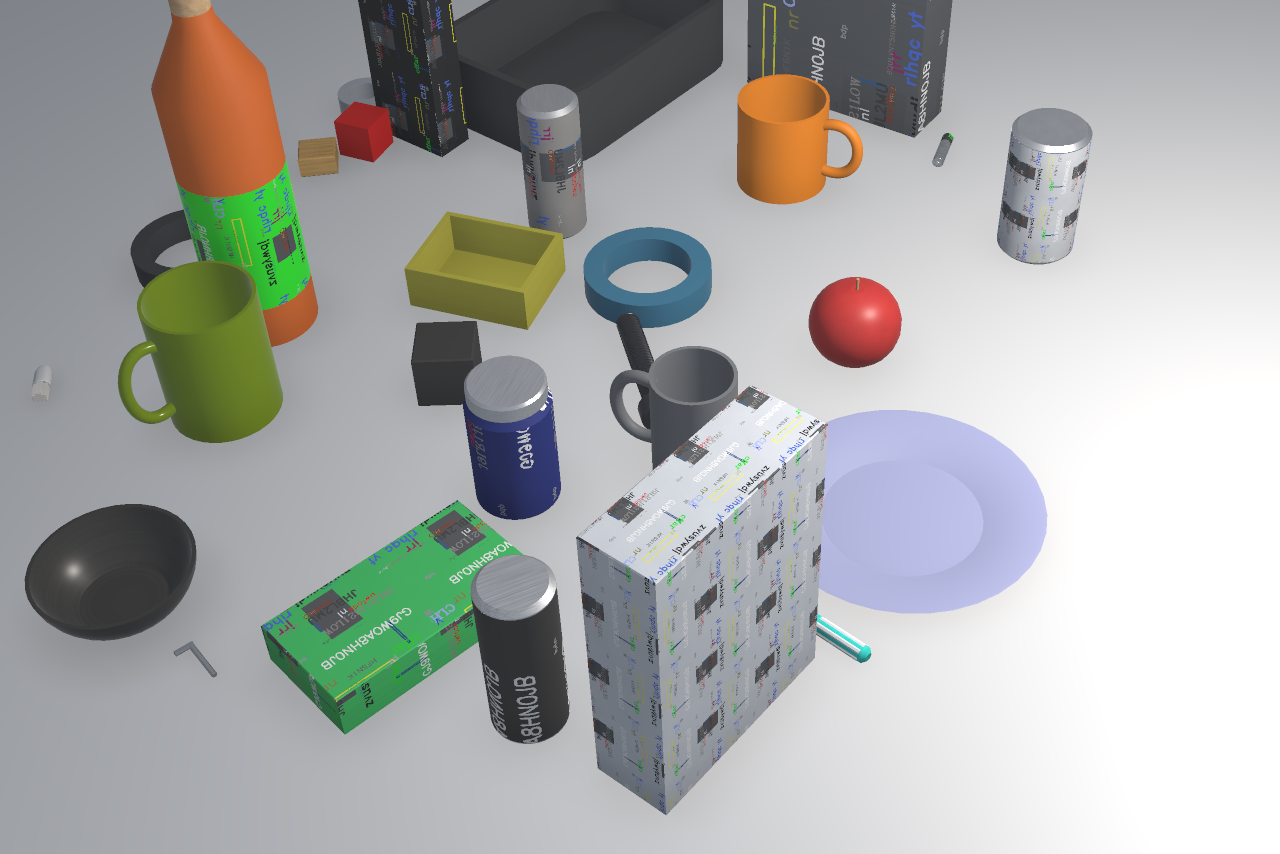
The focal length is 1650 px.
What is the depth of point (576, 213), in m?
1.475
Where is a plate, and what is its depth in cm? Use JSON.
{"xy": [924, 513], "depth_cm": 122.1}
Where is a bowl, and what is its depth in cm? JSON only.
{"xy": [112, 571], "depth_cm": 120.9}
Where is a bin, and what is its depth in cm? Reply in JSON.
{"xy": [580, 54], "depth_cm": 171.8}
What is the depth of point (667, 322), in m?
1.394
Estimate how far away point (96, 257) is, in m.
1.497
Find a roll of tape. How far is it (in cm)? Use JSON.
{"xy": [648, 249], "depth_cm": 145.4}
